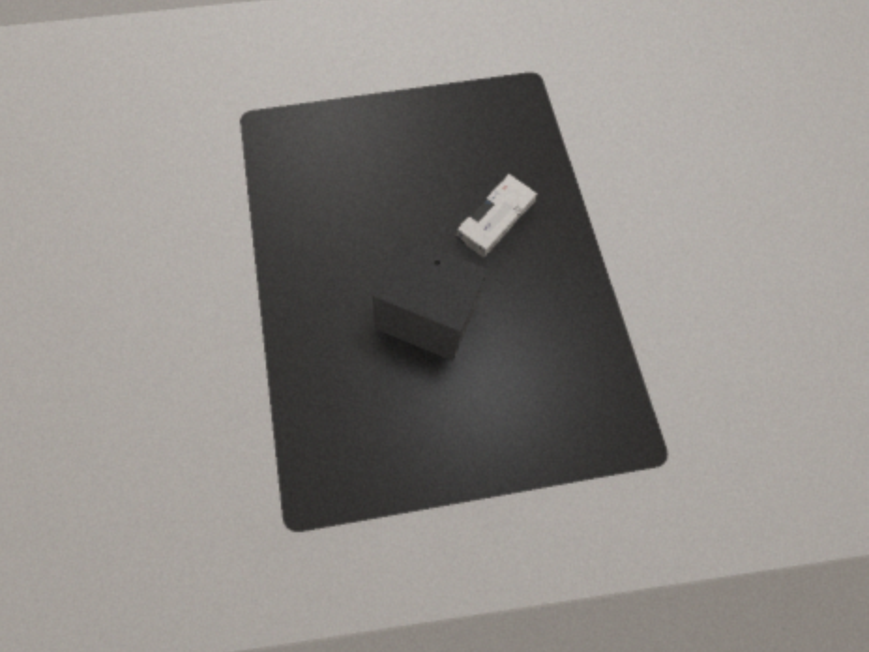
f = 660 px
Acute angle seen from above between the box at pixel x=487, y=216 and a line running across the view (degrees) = 51
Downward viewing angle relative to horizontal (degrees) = 68
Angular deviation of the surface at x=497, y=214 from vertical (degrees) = 90
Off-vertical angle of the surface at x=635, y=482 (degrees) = 89
